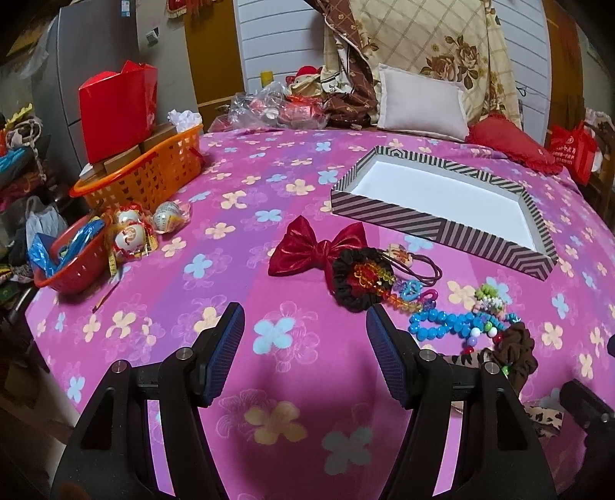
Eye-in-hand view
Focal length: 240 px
What's the distance to the spot at 282,119 from the camera position, in centimetres? No need to be exact.
83 cm
What's the extra depth of the pink flowered bedspread at 238,269 beyond the black scrunchie at 355,283, in centimetres? No need to be exact.
5 cm
I'm trying to figure out if the orange basket at 142,180 or the shiny red bow at 315,247 is closer to the camera. Which?
the shiny red bow
Now find how far the orange basket at 142,180 is from the shiny red bow at 315,247. (Unit: centimetres) No need to be exact.
33 cm
Work out how far the pink flowered bedspread at 238,269 is from the black scrunchie at 355,283. (Unit: centimetres) No need to be exact.
13 cm
How far off is the spot at 288,328 from whoever took this picture, in centimetres? No need to be exact.
20 cm
Estimate depth: the spot at 290,421. (Unit: centimetres) No need to be exact.
14 cm
